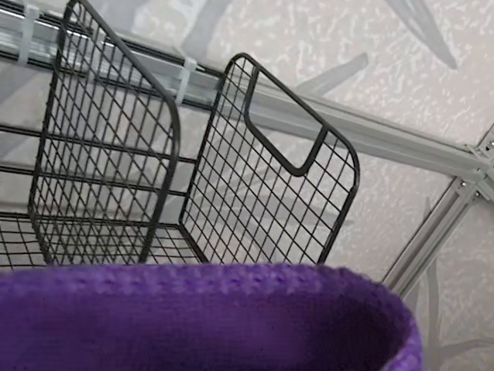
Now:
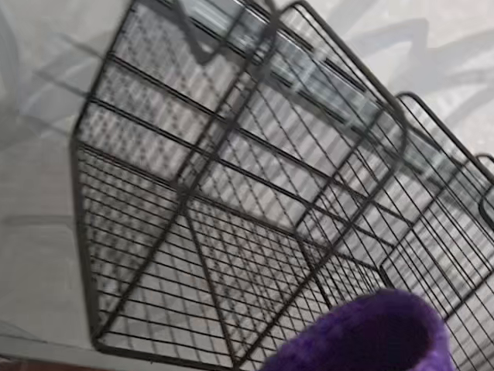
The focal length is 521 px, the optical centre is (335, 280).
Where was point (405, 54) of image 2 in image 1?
out of view
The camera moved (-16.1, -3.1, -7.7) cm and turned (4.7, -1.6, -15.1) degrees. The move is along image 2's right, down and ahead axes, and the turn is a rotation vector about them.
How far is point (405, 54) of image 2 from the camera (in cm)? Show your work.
In image 1: out of view, so can't triangulate
Depth ≈ 44.7 cm
